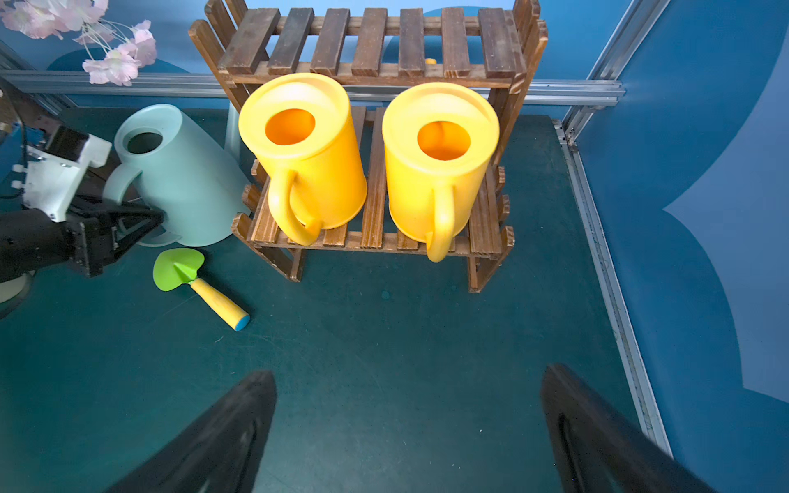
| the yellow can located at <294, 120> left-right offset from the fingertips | 9.4 cm to the left. |
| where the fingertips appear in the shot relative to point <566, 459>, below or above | Above. |
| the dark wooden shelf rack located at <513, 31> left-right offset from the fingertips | 11.0 cm to the right. |
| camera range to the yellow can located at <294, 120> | 24.4 cm. |
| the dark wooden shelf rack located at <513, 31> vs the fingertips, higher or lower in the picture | Higher. |
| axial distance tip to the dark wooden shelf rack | 26.3 cm. |
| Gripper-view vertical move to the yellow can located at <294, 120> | Up. |
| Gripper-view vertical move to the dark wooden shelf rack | Up. |
